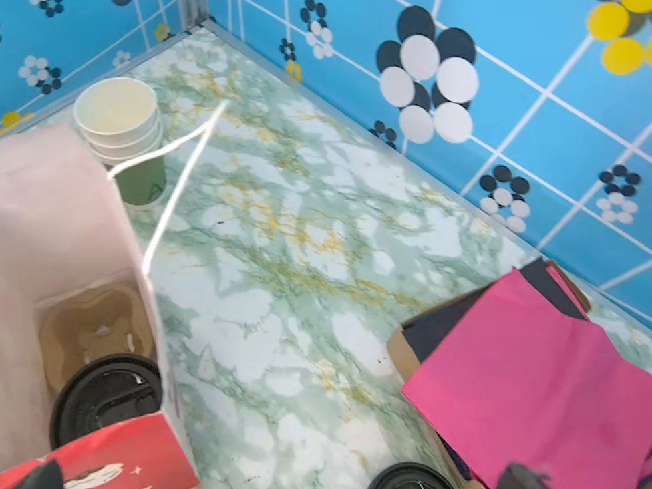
Which side of the pink napkin at <528, 391> are the jaws on in the picture, left or right?
Answer:
left
Would a 47cm forward shift leave the gripper's fingertips beyond the pink napkin at <528, 391>?
Answer:
yes
